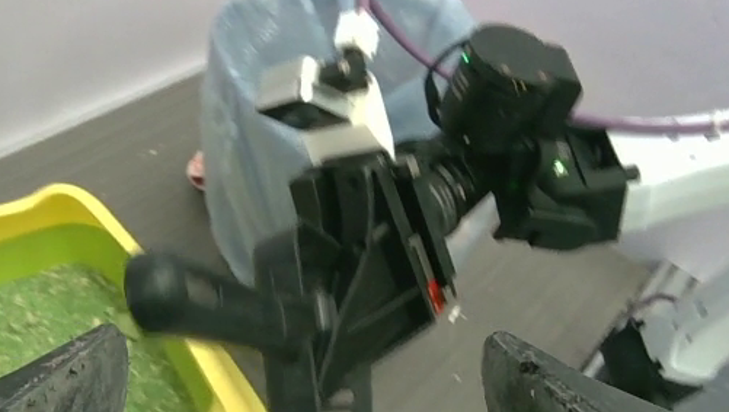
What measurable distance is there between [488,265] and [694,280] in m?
0.31

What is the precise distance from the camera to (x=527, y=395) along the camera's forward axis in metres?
0.11

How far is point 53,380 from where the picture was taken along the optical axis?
10.0 cm

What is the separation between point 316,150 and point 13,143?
62.1 cm

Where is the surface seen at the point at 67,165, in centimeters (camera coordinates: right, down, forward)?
(-38.9, -5.4, 79.9)

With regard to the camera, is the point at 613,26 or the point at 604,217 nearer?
the point at 604,217

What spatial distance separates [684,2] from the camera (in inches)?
30.44

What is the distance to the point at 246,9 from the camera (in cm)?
58.8

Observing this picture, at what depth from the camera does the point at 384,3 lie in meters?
0.64

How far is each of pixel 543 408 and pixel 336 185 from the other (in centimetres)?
25.7

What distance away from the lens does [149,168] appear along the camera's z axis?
2.714 ft

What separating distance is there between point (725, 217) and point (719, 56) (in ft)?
0.70

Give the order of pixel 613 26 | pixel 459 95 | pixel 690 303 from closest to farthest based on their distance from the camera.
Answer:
pixel 459 95
pixel 690 303
pixel 613 26

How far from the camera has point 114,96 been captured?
90.9cm

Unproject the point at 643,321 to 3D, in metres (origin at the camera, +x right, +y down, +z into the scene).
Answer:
(0.271, 0.113, 0.628)

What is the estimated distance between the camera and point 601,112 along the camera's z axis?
89.0 cm

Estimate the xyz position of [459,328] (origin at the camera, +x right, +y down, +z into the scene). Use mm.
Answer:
(113, 148, 761)

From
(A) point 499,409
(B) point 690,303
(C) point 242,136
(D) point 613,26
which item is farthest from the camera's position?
(D) point 613,26

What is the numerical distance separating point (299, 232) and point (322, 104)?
89 mm

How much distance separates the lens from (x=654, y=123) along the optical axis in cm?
42.3

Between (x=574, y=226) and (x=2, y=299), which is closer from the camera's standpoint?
(x=574, y=226)

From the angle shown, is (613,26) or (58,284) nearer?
(58,284)

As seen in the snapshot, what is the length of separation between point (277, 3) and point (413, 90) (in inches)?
6.03
